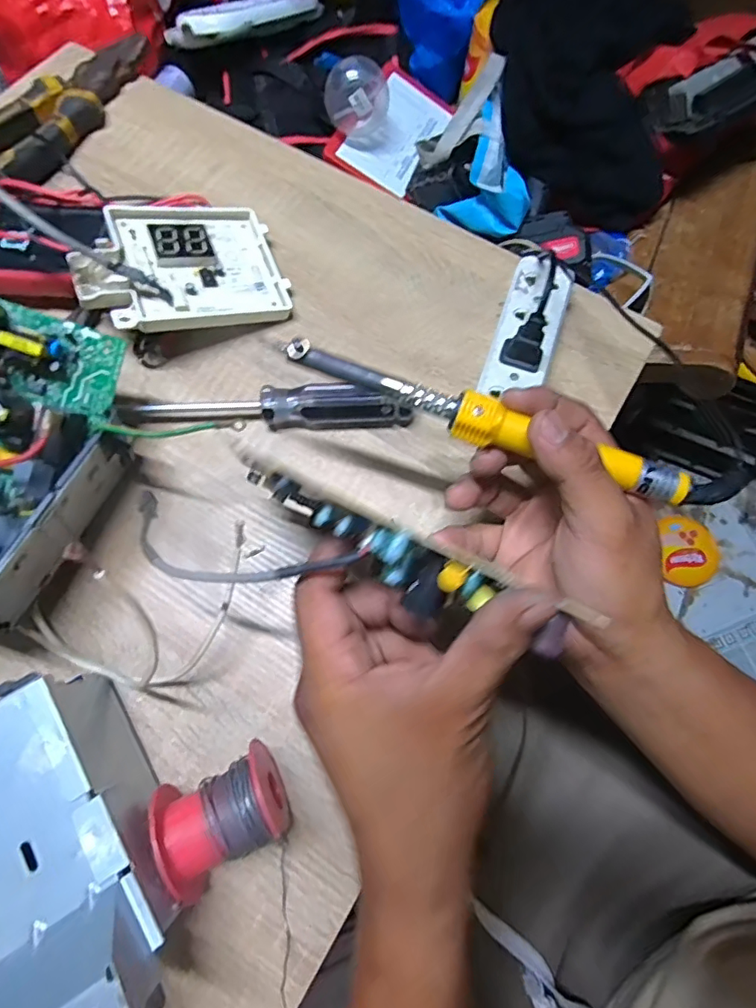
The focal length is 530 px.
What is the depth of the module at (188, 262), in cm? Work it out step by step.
Endpoints: (72, 282), (289, 282)
Actual size ~ 15.2 cm
Size in pixels = 289 - 72 = 217 px
Depth = focal length * actual size / size in pixels = 530 * 15.2 / 217 = 37.1 cm
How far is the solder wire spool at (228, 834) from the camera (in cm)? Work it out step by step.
Endpoints: (153, 855), (285, 789)
Actual size ~ 7.4 cm
Size in pixels = sqrt((285 - 153)**2 + (855 - 789)**2) = 148 px
Depth = focal length * actual size / size in pixels = 530 * 7.4 / 148 = 26.5 cm
